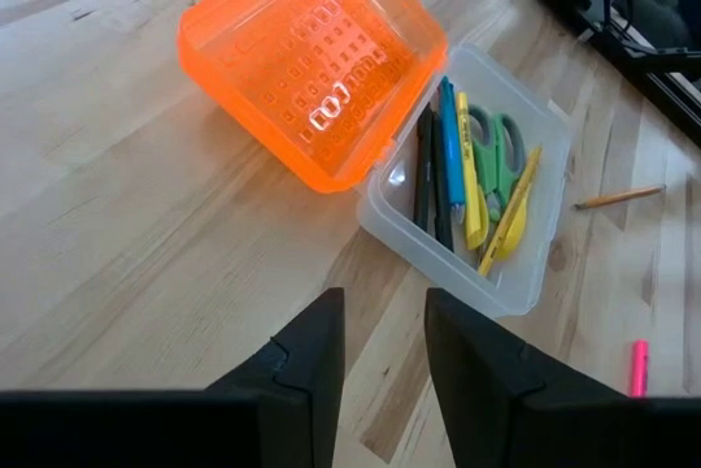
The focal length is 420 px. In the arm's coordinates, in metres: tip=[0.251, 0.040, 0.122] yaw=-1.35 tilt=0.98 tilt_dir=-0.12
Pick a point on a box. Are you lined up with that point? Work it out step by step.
Box: pixel (522, 276)
Going straight down, the gripper lands at: (259, 400)
Gap right in the picture ≈ 0.174 m
Gap up in the picture ≈ 0.094 m
Picture right, in the arm's axes = (cos(yaw), sin(yaw)) = (cos(-1.35), sin(-1.35)) = (0.219, -0.976)
Picture up, in the arm's axes = (-sin(yaw), cos(yaw)) = (0.976, 0.219)
Move = gap right × picture right + gap up × picture up = 0.174 × (0.219, -0.976) + 0.094 × (0.976, 0.219) = (0.130, -0.149) m
Goal = tip + move = (0.251, 0.040) + (0.130, -0.149) = (0.381, -0.109) m
Distance to move = √(0.130² + (-0.149)²) = 0.198 m
Lined up (within 0.02 m)? 0.198 ≥ 0.02, so no
